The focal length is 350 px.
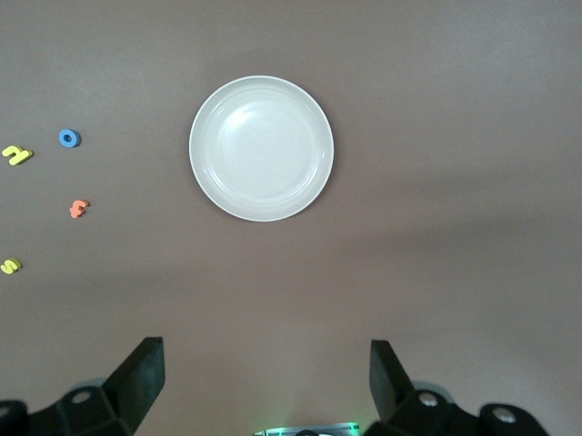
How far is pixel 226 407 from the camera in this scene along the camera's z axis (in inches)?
25.08

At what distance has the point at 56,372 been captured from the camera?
2.024ft

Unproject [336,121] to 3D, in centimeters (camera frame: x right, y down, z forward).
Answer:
(6.0, -13.8, 49.5)

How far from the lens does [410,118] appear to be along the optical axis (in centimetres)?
49.4

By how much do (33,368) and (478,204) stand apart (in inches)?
31.34

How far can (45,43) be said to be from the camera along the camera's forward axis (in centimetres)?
46.8

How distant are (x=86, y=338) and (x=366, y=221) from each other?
51.1cm

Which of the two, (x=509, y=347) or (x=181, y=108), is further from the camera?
(x=509, y=347)

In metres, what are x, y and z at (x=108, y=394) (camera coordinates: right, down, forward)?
(-0.060, 0.057, 0.113)

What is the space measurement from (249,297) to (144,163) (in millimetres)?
262

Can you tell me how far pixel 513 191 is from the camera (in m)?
0.52

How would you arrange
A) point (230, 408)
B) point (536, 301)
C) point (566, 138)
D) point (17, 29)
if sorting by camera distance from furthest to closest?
point (230, 408)
point (536, 301)
point (566, 138)
point (17, 29)

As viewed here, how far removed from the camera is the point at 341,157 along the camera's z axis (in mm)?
509

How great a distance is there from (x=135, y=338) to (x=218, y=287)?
17.7 centimetres

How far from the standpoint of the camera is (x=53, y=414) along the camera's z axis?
9.9 centimetres

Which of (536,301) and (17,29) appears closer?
(17,29)

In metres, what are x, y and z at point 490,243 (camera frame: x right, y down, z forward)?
(0.308, 0.038, 0.546)

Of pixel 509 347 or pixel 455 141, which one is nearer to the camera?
pixel 455 141

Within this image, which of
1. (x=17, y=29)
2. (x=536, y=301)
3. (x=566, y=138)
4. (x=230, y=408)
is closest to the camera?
(x=17, y=29)

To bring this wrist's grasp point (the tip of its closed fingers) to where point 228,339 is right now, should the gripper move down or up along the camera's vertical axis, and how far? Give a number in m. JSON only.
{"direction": "down", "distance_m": 0.144}

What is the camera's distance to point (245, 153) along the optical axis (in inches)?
19.81

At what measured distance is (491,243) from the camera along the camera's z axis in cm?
54.6

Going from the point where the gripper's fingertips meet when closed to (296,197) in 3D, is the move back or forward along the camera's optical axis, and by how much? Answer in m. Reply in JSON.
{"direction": "forward", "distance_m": 0.349}

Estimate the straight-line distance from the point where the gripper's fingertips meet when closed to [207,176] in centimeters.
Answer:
37.7

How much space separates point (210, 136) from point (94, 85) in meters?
0.17

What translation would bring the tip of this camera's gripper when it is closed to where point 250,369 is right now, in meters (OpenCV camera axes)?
(-0.064, 0.203, 0.449)

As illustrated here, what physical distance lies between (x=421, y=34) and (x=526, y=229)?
1.089 ft
